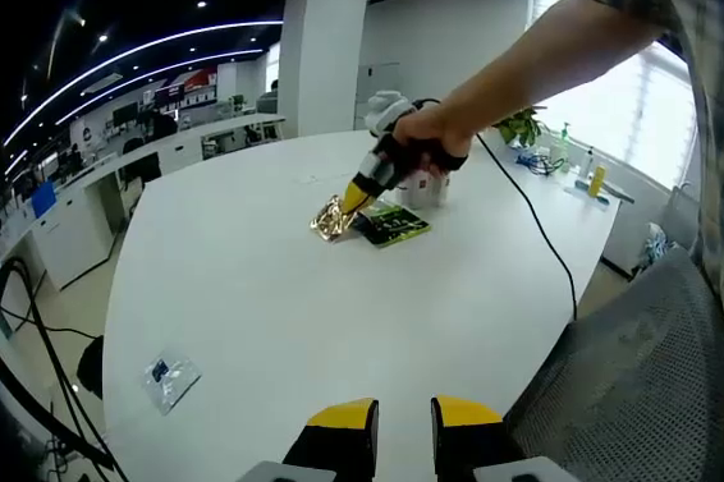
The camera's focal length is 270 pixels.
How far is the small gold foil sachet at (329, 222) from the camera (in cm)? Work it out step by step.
Real size ≈ 4.9 cm
Edges: (320, 234), (342, 209)
Size in pixels = √((342 − 320)² + (234 − 209)²) = 33 px
Distance = focal length × real size / size in pixels = 270 × 4.9 / 33 = 40.1 cm
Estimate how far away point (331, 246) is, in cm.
36.4
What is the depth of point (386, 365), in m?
0.23
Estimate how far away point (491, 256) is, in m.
0.39
